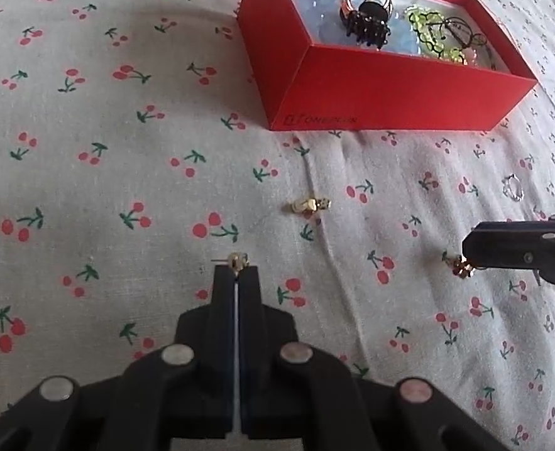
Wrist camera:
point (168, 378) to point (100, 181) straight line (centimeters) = 10.0
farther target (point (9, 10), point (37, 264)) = point (9, 10)
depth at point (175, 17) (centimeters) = 19.0
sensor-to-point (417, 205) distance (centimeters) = 19.8
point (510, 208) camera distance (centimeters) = 22.3
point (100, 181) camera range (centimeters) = 14.3
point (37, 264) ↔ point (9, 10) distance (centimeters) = 15.7
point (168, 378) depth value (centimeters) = 7.1
